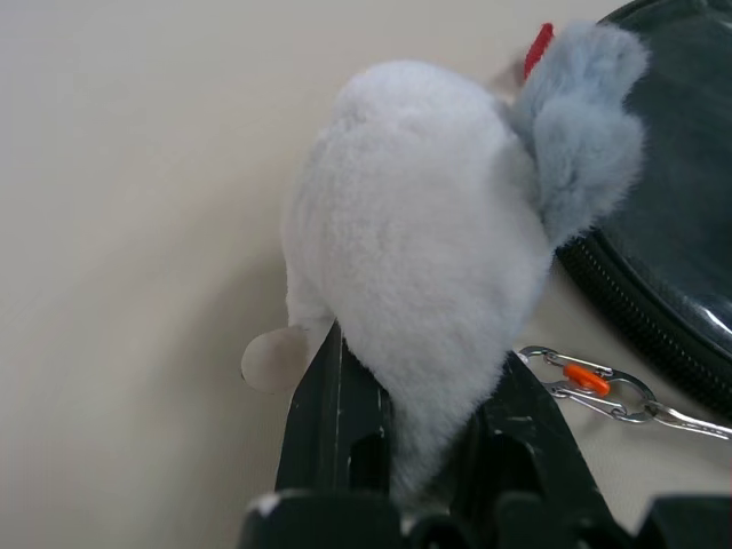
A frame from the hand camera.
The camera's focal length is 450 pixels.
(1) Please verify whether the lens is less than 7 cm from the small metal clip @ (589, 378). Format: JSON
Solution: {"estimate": false}
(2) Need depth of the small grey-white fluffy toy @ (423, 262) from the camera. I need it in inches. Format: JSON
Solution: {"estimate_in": 2.4}
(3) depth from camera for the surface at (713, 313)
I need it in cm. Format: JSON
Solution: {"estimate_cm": 12.5}
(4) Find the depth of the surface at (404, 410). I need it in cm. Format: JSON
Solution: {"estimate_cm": 6.4}
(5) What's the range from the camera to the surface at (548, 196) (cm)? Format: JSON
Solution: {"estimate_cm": 6.3}
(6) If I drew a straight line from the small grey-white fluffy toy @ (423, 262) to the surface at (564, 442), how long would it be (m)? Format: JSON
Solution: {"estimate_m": 0.030}
